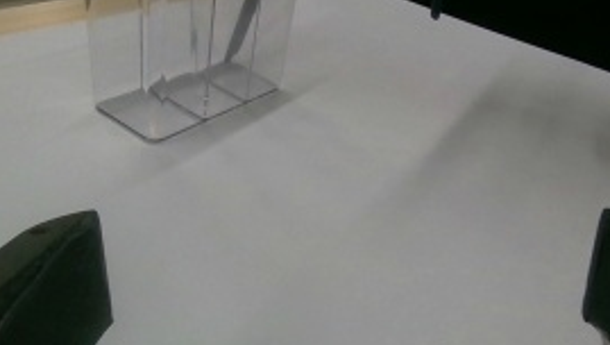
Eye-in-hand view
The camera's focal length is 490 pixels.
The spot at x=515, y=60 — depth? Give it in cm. 53.5 cm
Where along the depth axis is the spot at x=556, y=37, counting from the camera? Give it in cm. 78.0 cm
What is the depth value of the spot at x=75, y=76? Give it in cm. 34.1 cm
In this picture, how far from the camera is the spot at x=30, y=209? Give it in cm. 23.2 cm
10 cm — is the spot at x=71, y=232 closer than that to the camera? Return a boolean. true
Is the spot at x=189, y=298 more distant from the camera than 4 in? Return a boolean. true
